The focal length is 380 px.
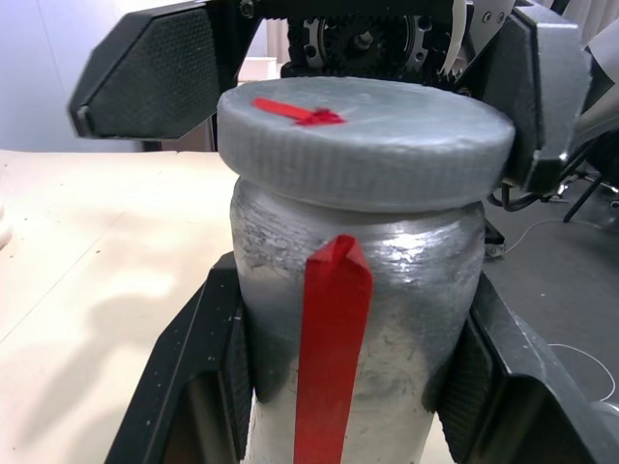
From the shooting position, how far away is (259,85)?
2.71 inches

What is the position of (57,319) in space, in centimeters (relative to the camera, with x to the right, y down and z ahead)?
(-21.2, 7.4, 31.8)

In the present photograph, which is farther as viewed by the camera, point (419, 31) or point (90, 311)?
point (90, 311)

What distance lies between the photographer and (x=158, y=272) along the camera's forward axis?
383 mm

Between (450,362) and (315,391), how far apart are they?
0.025 meters

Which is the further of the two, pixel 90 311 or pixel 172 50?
pixel 90 311

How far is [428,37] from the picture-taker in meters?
0.117

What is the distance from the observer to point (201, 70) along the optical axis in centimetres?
9.0

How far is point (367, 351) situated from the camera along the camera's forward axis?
0.199 feet

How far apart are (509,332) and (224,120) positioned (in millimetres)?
58

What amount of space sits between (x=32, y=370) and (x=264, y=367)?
0.287 meters

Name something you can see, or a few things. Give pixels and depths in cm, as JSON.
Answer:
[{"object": "silvery jar", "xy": [387, 320], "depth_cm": 5.8}]

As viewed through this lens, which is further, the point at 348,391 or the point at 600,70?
the point at 600,70

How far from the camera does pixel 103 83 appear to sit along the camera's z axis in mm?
64

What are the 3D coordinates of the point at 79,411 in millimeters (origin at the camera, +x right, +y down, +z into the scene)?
(-148, 116, 243)

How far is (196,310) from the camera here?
6.8 centimetres

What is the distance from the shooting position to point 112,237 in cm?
44.4
